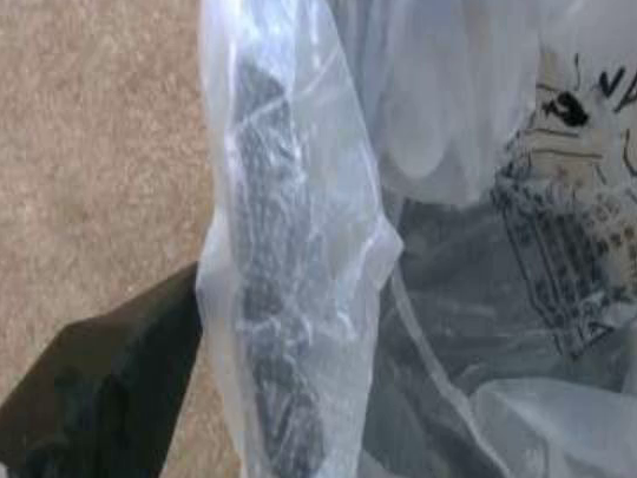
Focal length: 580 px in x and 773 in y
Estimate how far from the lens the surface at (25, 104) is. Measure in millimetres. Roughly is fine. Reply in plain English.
The distance between the lens and the surface at (25, 104) is 378 mm.
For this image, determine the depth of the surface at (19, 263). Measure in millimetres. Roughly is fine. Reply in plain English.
From where the picture was taken, the surface at (19, 263) is about 360 mm away.
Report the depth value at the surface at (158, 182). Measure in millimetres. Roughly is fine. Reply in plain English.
The estimated depth of the surface at (158, 182) from the camera is 373 mm.
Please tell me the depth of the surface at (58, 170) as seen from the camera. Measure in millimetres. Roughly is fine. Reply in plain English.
The surface at (58, 170) has a depth from the camera of 372 mm.
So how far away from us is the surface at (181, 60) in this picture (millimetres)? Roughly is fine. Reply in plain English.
The range from the camera to the surface at (181, 60) is 389 mm.
